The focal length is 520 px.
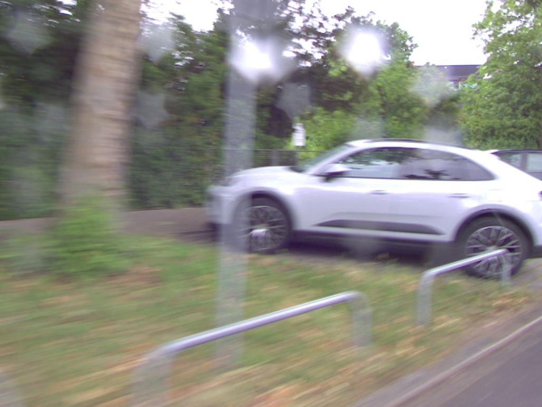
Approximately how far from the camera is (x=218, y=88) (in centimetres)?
1334

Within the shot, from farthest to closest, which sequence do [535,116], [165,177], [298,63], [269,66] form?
[535,116], [298,63], [269,66], [165,177]

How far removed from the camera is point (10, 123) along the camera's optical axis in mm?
8160

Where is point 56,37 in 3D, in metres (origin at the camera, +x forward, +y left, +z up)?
(8.42, 3.68, 2.73)

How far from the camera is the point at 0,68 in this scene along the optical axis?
8.00 meters

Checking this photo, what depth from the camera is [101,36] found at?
5.29 metres

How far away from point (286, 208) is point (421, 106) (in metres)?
13.5

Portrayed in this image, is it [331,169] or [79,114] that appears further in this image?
[331,169]

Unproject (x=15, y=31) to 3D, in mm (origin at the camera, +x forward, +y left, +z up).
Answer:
(7304, 3852, 2483)

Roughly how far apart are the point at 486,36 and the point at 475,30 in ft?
15.8

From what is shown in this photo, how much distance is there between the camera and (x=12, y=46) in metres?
7.93

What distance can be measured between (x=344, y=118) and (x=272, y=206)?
11018 millimetres

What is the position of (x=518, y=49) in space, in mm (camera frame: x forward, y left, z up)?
(27899, -12395, 7560)

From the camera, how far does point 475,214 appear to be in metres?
6.85

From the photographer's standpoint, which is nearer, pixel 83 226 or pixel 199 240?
pixel 83 226

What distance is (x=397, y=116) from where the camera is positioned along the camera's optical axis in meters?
21.3

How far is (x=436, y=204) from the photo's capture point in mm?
6969

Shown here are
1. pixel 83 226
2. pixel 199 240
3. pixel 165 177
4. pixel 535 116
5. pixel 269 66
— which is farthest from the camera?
pixel 535 116

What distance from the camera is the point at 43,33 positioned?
305 inches

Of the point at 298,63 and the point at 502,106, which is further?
the point at 502,106

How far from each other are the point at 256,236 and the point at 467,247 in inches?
104

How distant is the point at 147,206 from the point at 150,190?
318 mm

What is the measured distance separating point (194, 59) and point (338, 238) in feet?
27.0
